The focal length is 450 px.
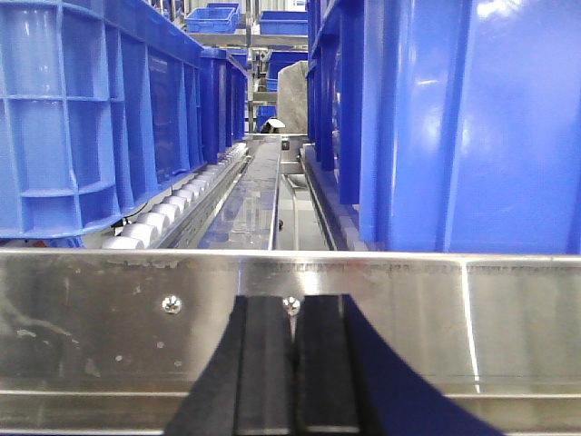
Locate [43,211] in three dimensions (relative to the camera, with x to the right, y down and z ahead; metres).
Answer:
(-0.146, 0.005, 0.269)

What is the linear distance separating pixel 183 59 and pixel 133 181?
8.95 inches

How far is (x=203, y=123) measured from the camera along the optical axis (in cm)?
67.5

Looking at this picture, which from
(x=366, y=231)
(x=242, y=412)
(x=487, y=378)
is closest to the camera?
(x=242, y=412)

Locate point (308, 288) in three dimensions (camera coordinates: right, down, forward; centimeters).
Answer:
(1.0, 4.3, 23.0)

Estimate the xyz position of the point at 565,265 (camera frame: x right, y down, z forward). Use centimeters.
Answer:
(14.5, 3.3, 23.9)

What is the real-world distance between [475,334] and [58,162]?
25.0 cm

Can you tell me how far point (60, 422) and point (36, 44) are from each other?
0.664 feet

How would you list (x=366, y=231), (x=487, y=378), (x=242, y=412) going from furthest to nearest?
(x=366, y=231) → (x=487, y=378) → (x=242, y=412)

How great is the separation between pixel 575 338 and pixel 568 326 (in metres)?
0.01

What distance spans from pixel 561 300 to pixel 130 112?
31.2cm

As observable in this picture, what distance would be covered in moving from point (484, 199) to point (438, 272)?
1.75 inches

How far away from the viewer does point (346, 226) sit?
34.5 cm

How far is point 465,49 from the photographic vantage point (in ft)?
0.70

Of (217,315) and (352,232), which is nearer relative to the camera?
(217,315)

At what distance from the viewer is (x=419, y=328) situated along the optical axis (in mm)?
227

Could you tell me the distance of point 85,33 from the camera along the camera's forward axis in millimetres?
277

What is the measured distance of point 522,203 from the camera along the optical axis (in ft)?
0.77

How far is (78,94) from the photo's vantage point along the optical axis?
0.909 feet

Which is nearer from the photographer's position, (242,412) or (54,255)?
(242,412)

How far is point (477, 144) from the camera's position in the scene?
22.5cm

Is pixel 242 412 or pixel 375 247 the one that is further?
pixel 375 247

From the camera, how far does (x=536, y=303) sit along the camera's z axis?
233 mm
